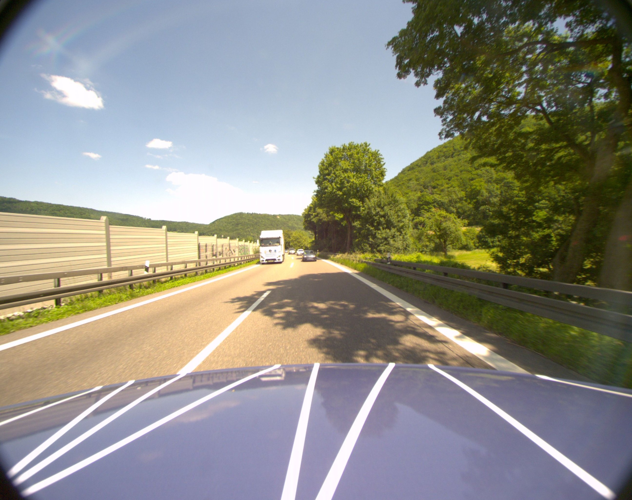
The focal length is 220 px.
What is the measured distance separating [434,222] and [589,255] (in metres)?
37.3

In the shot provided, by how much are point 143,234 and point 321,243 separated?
45.7m

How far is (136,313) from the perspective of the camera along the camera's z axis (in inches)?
259

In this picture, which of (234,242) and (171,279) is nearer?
(171,279)

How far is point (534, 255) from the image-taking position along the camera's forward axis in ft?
22.0

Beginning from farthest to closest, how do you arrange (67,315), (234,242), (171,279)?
(234,242), (171,279), (67,315)

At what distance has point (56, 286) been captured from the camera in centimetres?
645

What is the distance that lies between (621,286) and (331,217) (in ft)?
127

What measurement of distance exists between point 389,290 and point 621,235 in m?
5.35

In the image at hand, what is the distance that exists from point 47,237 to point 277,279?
29.0ft

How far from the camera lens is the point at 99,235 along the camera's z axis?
30.5ft

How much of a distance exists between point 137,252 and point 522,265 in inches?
639

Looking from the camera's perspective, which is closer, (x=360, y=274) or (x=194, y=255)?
(x=360, y=274)

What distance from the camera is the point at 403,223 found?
2673 cm

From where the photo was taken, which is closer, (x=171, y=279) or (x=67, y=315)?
(x=67, y=315)

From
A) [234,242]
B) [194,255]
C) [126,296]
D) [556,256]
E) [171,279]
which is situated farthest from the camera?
[234,242]

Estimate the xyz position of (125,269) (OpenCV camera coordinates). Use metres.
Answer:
(-7.55, 0.67, 8.73)

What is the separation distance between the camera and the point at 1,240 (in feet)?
20.9

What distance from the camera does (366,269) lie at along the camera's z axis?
13266 mm

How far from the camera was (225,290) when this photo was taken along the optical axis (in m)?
9.80

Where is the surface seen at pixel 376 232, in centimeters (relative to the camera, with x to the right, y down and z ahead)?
(694, -233, 2611)

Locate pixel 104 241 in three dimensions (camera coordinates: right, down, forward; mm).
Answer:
(-9093, -451, 9505)

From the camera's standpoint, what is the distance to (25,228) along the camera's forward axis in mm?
6900
